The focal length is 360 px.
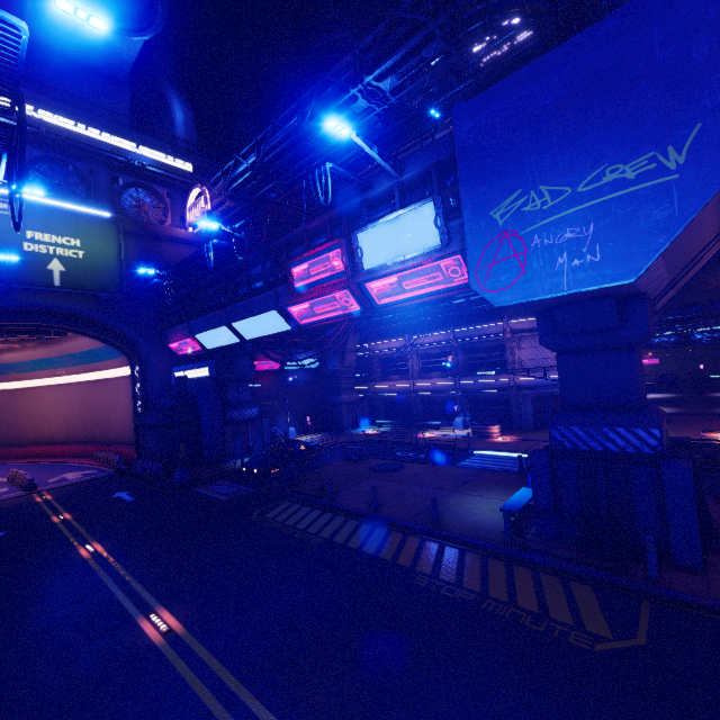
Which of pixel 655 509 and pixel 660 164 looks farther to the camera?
pixel 655 509

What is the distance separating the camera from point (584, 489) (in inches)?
429

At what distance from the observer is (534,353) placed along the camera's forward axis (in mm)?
29469

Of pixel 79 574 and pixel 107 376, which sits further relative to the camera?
pixel 107 376

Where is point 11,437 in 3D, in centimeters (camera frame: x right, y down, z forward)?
(-3839, 850, 3969)

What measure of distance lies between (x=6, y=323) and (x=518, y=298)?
30.3m

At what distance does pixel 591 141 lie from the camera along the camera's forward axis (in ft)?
27.9

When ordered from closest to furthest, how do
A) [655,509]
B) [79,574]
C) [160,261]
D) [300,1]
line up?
[655,509], [79,574], [160,261], [300,1]

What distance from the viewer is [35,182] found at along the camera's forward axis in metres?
24.7

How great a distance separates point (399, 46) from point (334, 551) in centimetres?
2323

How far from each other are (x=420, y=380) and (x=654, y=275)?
26479 mm

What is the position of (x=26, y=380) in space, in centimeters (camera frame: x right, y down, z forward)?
(-3683, 230, 3975)

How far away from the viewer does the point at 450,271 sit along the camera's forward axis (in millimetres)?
11953

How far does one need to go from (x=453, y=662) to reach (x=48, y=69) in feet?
164

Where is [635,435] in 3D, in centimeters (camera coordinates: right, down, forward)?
(802, 221, 1050)

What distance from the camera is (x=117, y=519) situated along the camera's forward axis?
17594mm

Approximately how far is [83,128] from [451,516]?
34.3 meters

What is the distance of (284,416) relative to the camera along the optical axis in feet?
119

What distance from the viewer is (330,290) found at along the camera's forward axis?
15062mm

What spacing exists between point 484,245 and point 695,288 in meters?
29.3

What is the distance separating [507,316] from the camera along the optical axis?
2950 cm

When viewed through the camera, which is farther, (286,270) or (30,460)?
(30,460)

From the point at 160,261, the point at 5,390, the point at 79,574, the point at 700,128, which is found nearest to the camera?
the point at 700,128
